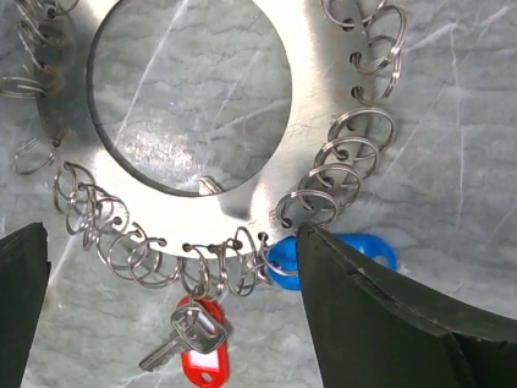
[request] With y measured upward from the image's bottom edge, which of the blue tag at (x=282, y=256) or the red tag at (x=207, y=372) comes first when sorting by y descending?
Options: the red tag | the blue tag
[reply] the blue tag
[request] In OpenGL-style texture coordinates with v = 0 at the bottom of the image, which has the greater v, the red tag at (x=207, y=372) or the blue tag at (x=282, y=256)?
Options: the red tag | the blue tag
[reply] the blue tag
